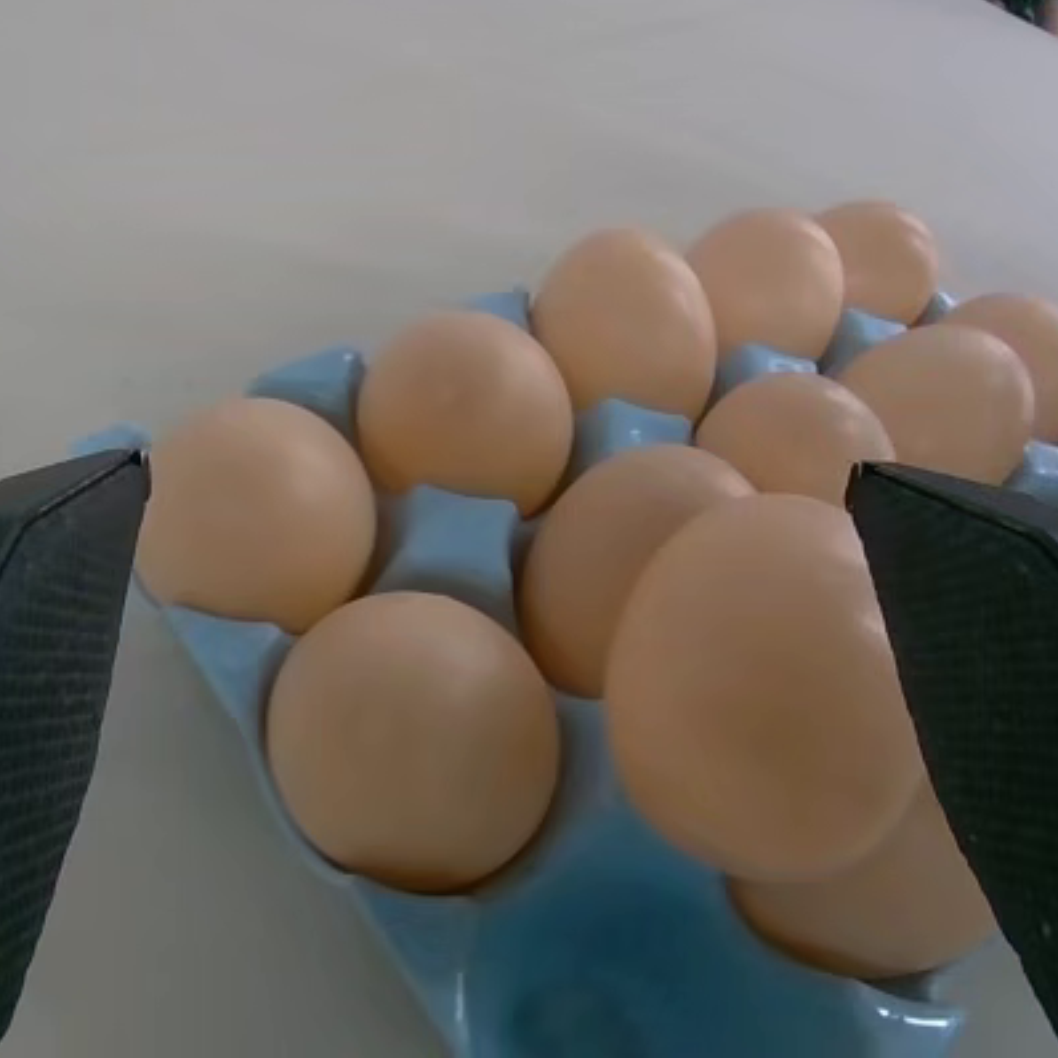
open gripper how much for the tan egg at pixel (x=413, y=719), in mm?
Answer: I'd put it at 39 mm.
